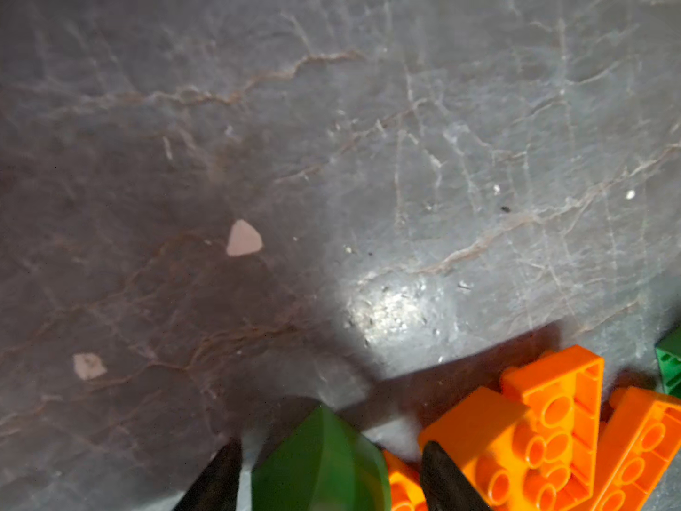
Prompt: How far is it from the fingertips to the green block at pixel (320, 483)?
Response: 1.4cm

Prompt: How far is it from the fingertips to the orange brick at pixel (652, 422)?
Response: 13.3cm

